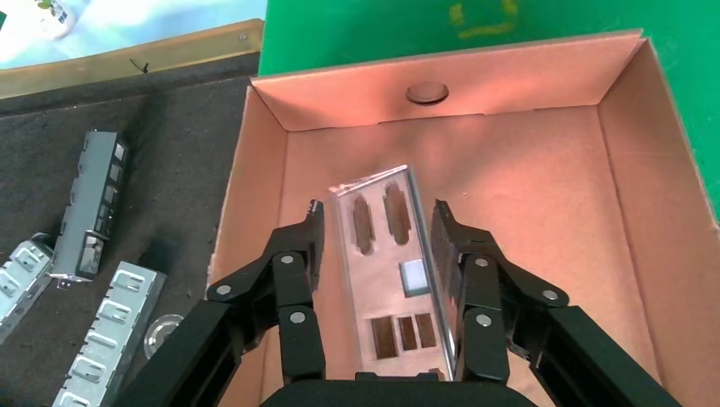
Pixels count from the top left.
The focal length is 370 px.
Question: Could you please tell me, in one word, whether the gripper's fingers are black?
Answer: Yes

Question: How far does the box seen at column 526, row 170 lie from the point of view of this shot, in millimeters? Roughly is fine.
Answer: Approx. 229 millimeters

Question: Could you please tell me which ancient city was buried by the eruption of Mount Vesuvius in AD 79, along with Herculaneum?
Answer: Pompeii

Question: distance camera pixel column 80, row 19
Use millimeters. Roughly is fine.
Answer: Approx. 482 millimeters

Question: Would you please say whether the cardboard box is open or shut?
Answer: The cardboard box is open.

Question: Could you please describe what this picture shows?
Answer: A black two-fingered gripper is positioned over a clear plastic piece with cut-out openings in a cardboard box, with several grey slotted parts lying on a dark surface to the left.

